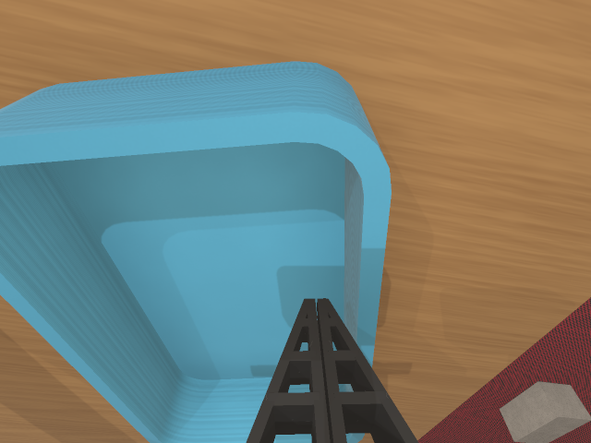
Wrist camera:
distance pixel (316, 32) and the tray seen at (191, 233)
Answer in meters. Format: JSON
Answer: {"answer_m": 0.102}
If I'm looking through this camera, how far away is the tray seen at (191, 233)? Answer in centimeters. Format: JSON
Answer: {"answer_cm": 15.8}
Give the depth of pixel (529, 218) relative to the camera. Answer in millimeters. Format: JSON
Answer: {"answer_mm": 155}
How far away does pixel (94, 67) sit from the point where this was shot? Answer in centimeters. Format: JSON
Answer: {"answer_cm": 11.4}
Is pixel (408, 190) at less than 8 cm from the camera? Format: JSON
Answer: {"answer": false}
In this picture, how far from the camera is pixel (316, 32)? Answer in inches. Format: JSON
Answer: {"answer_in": 4.2}
